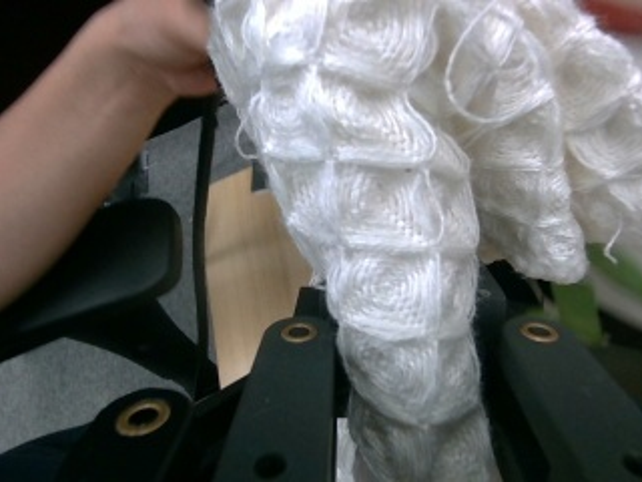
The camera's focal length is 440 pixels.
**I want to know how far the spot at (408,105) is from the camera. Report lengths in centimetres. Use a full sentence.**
The estimated depth of the spot at (408,105) from the camera is 6.7 cm.

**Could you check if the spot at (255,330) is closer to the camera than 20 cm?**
No.

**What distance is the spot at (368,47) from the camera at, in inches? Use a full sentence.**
Along the camera's viewing axis, the spot at (368,47) is 2.5 in out.

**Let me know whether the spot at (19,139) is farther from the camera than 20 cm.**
Yes.

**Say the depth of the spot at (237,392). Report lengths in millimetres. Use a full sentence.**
The spot at (237,392) appears at a camera distance of 72 mm.

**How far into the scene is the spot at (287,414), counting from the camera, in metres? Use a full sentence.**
From the viewpoint of this photo, the spot at (287,414) is 0.057 m away.

